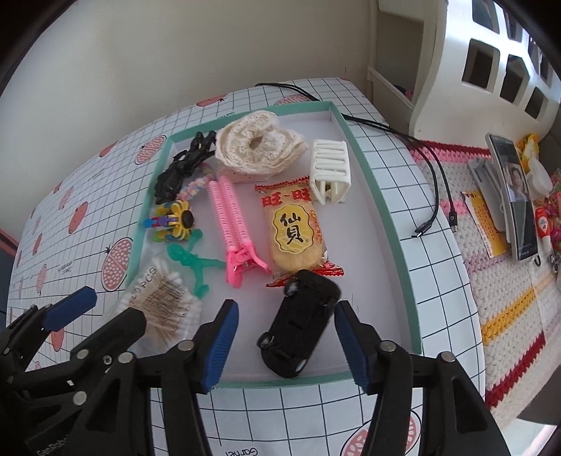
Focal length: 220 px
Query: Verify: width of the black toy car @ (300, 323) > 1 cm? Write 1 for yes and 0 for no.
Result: 1
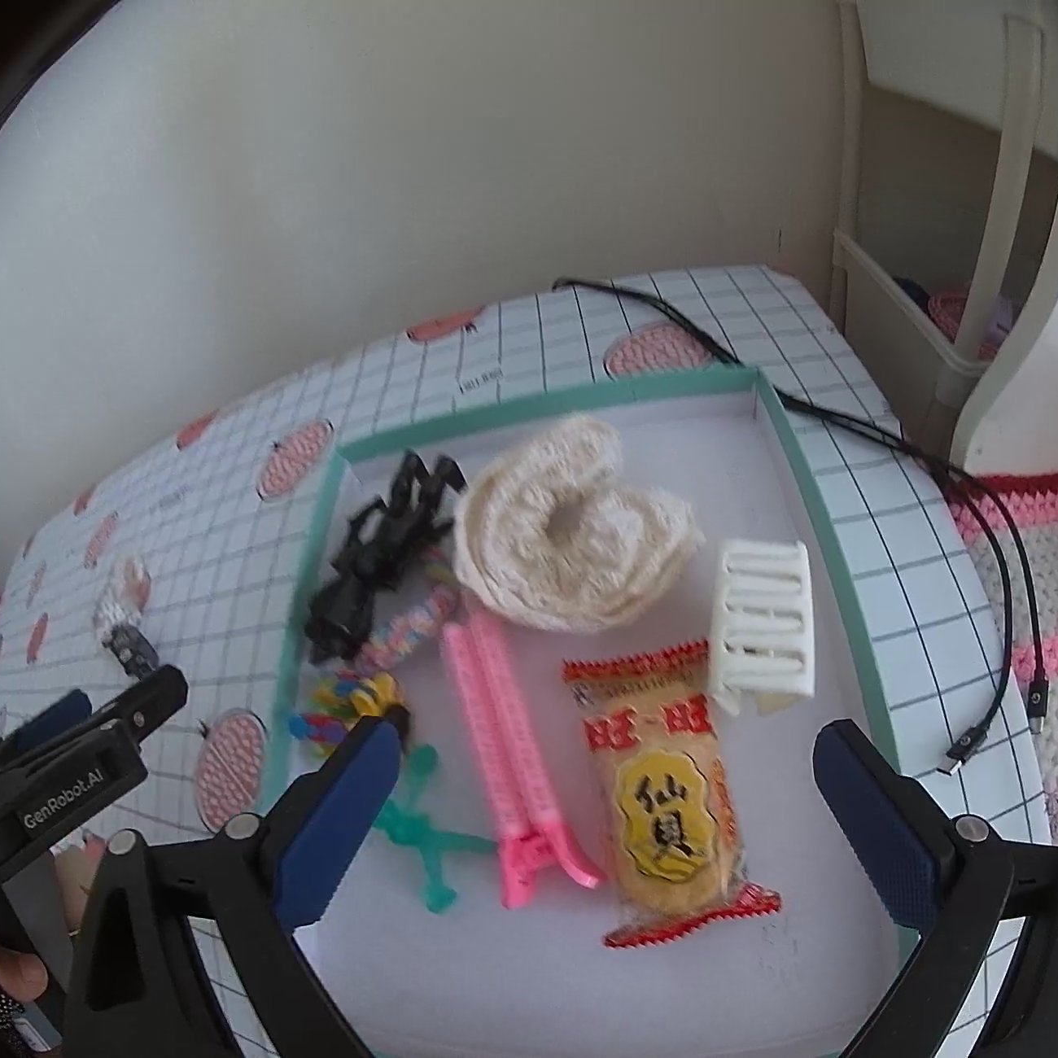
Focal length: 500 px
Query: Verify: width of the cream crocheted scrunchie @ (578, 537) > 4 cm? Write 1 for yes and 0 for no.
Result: 1
